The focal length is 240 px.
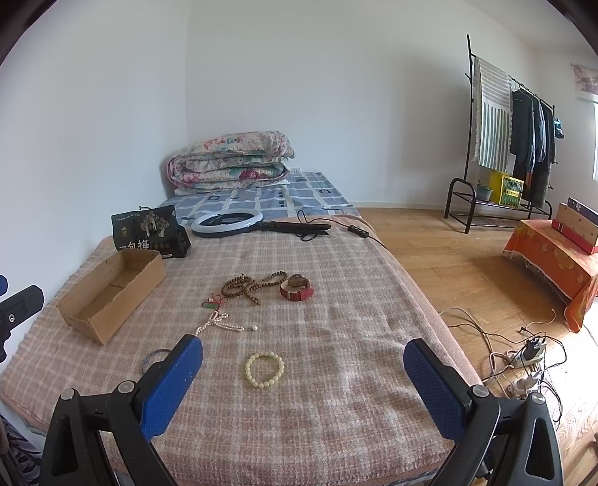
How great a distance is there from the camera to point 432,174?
1899mm

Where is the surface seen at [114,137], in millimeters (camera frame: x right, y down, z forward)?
(-790, -480, 750)

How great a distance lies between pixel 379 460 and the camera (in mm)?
176

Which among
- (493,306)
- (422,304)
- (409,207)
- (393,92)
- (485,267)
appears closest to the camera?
(422,304)

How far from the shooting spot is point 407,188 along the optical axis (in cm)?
195.1

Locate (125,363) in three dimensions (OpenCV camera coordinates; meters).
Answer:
(-0.294, 0.193, 0.292)

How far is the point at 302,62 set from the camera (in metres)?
1.460

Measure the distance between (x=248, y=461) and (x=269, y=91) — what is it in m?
1.937

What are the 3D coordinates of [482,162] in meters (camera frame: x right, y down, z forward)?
(1.440, -0.677, 1.440)

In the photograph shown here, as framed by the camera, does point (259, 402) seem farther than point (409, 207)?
No

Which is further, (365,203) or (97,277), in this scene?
(365,203)

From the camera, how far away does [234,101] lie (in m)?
1.545

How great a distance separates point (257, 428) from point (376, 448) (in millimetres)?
144

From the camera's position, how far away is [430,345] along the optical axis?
0.326 m

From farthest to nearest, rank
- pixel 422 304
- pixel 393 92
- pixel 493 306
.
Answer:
pixel 393 92 > pixel 493 306 > pixel 422 304

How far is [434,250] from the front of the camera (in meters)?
1.317

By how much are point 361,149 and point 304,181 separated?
65.0 centimetres

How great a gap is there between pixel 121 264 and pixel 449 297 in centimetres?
123.5

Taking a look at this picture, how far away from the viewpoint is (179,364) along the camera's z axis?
8.0 centimetres

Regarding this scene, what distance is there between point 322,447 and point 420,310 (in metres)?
0.299

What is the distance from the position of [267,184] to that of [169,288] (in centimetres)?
101.0

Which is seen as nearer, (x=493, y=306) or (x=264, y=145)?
(x=493, y=306)

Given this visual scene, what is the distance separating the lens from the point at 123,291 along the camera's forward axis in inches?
14.58
